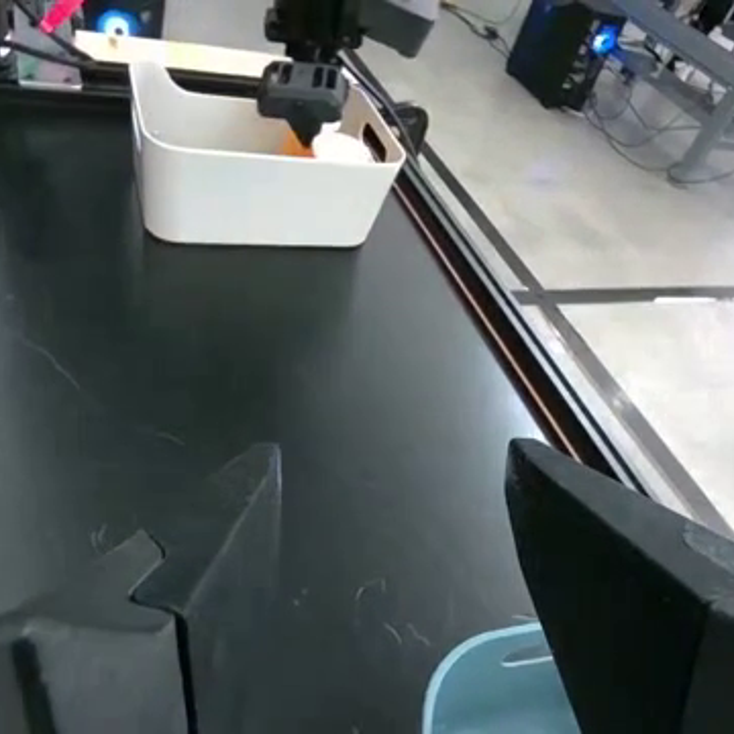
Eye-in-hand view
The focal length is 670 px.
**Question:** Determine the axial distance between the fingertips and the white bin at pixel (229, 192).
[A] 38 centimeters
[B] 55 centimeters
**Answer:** [A] 38 centimeters

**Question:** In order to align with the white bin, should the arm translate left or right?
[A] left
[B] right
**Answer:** [A] left

